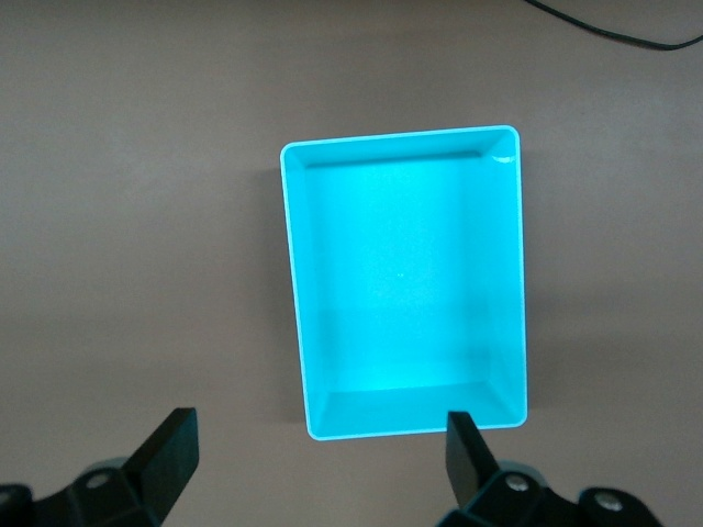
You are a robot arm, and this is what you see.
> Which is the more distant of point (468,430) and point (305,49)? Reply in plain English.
Point (305,49) is further away.
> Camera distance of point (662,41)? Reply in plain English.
Around 451mm.
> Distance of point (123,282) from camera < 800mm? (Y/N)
Y
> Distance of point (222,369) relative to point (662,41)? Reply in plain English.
Around 613mm, point to point.
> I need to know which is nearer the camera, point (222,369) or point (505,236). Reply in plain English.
Point (505,236), it seems.
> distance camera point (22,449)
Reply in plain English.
It's roughly 530mm from the lens.
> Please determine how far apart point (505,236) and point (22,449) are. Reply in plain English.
About 634mm apart.
